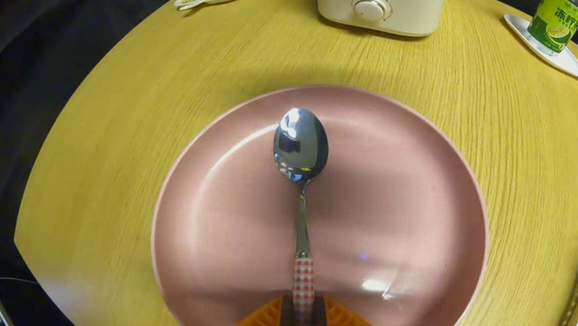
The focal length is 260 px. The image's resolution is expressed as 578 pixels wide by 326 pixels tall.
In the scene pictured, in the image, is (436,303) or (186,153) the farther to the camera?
(186,153)

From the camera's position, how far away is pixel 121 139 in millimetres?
240

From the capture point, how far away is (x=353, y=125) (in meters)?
0.17

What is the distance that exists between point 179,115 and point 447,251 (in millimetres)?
250

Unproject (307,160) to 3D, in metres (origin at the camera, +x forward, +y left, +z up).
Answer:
(0.162, -0.012, 0.002)

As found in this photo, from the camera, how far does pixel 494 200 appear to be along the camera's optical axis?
142 millimetres

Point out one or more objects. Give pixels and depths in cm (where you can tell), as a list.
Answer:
- table [556,165]
- pink plate [413,237]: 13.8 cm

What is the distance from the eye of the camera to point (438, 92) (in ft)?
0.62

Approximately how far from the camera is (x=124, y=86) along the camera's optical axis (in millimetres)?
285

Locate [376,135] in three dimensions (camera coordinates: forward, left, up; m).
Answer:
(0.168, -0.058, 0.022)

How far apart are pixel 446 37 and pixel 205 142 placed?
269 millimetres

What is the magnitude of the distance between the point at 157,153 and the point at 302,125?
0.452 ft

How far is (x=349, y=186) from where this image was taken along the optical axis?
0.16 metres

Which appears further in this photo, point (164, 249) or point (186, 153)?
point (186, 153)

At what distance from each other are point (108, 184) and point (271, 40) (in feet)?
0.78

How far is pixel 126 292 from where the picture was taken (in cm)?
16.9

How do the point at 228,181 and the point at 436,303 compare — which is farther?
the point at 228,181

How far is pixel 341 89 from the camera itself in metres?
0.16
